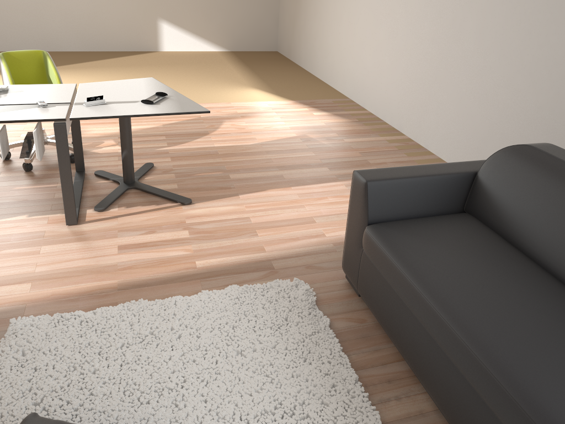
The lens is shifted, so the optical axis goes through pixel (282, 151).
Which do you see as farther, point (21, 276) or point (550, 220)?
point (21, 276)

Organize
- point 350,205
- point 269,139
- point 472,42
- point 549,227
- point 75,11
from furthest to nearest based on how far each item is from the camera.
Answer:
1. point 75,11
2. point 269,139
3. point 472,42
4. point 350,205
5. point 549,227

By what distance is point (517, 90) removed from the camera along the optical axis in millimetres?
3479

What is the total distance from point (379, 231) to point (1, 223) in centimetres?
230

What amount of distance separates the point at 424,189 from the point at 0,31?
7474mm

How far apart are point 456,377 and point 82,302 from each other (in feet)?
5.62

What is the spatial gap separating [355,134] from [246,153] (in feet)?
4.06

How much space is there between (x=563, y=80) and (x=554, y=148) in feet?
3.47

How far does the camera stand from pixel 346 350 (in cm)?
217

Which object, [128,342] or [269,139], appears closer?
[128,342]

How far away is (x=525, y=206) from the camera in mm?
2155

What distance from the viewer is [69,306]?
2.33m

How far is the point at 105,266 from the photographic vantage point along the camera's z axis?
104 inches

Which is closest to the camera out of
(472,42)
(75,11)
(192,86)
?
(472,42)

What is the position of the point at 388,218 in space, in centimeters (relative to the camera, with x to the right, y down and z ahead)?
(51, 32, 235)

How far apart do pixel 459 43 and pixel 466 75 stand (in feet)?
0.92

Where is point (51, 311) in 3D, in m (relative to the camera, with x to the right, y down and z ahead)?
(-1.09, 0.75, 2.30)

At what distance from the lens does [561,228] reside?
6.49ft

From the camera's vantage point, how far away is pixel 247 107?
553 cm

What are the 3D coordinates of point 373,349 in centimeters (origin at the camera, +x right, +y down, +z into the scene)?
(41, 89, 218)

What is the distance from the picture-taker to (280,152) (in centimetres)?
431

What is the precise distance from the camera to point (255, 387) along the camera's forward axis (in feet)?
6.28
